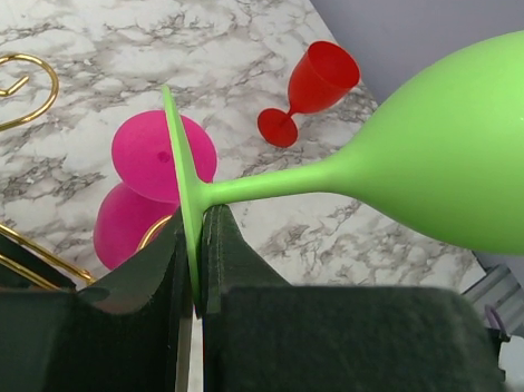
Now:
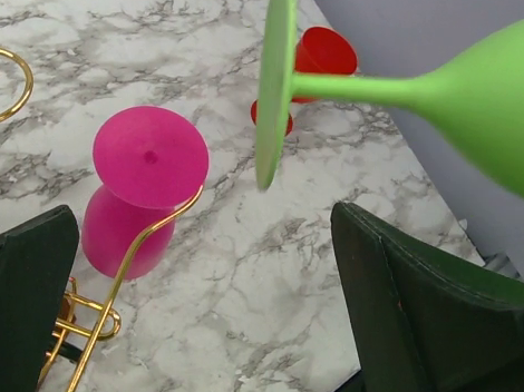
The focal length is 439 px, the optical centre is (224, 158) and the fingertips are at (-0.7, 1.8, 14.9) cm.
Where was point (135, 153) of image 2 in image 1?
[150, 152]
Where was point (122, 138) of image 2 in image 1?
[137, 139]
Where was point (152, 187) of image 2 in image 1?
[165, 183]
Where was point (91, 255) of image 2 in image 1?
[102, 253]
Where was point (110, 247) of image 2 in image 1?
[121, 245]
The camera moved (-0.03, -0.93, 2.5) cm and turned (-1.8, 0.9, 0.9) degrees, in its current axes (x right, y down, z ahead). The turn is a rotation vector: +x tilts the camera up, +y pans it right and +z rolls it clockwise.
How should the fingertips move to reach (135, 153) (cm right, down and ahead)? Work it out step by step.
In image 1: (150, 152)
Lens distortion: small, but the point shifts too little to triangulate reliably
Depth by eye ≈ 28.3 cm
Right of the camera = (x - centre x) · depth / focal length = (135 - 224) · 28.3 / 439 = -5.7 cm
Down from the camera = (y - centre y) · depth / focal length = (153 - 158) · 28.3 / 439 = -0.3 cm
Offset = (right, down, depth) - fingertips = (-5.7, -0.3, 28.3) - (-0.7, 1.8, 14.9) = (-5.0, -2.1, 13.4) cm
Is that point where the fingertips would close? no
